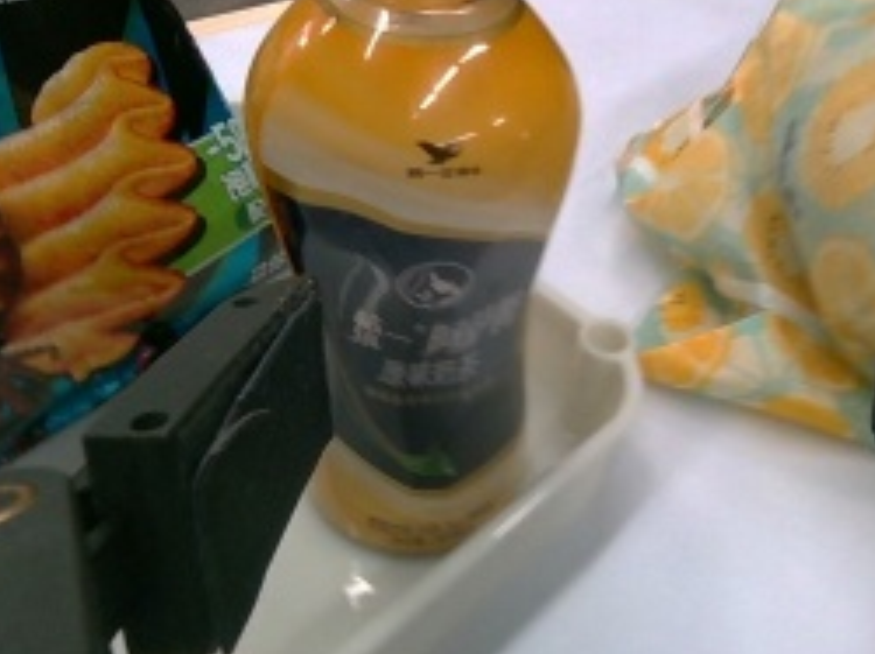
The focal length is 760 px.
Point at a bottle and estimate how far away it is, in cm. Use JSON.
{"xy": [411, 99], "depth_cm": 11.9}
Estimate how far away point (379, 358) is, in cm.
15.2
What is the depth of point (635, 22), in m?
0.493
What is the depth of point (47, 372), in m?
0.189
